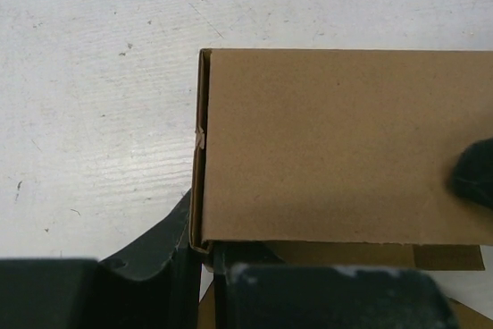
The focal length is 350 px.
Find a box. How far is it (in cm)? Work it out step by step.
Pixel: (325, 147)
Opposite edges: (194, 157), (455, 160)
Size in the image = sqrt((455 - 194)^2 + (160 - 157)^2) = 261 px
Physical size ≈ 7.3 cm
Distance from the camera = focal length * physical size / size in the image = 350 * 7.3 / 261 = 9.8 cm
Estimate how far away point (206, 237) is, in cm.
8.9
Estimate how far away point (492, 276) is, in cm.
18.8
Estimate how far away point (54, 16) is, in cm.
22.1
